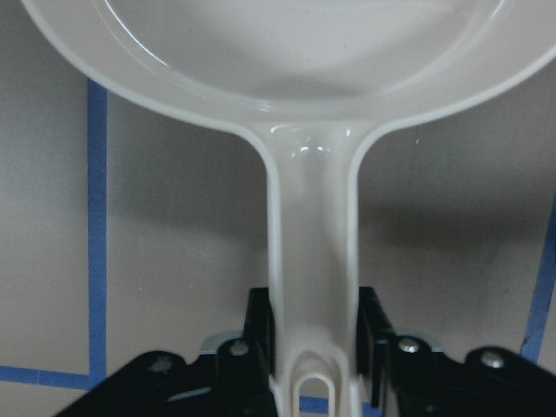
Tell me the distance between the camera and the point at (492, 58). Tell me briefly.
Maybe 0.169 m.
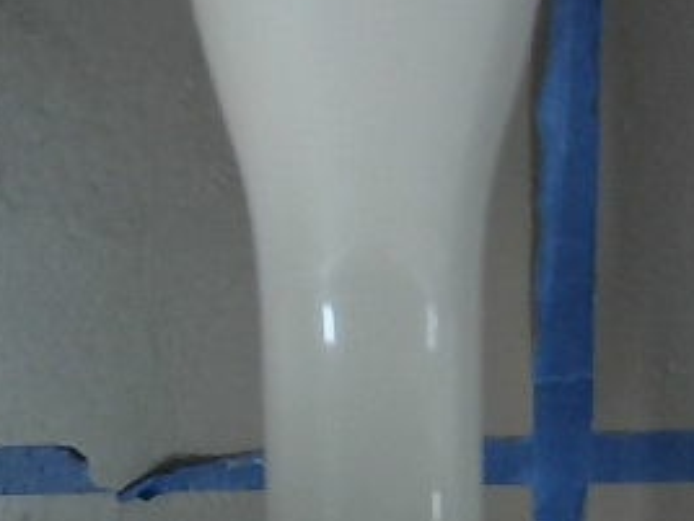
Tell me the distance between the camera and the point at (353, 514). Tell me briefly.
Maybe 0.127 m.
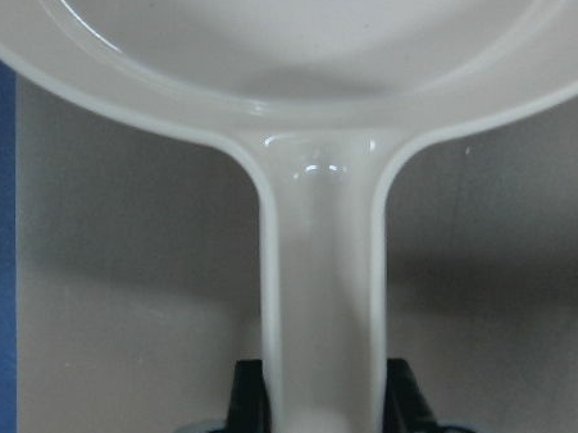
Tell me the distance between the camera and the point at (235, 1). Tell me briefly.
Maybe 0.195 m.
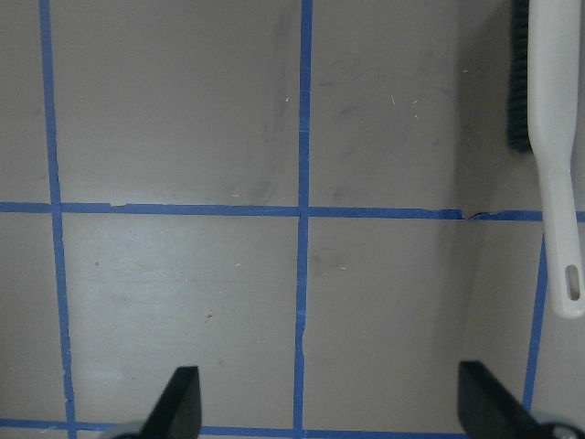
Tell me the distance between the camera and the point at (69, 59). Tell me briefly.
Maybe 0.394 m.
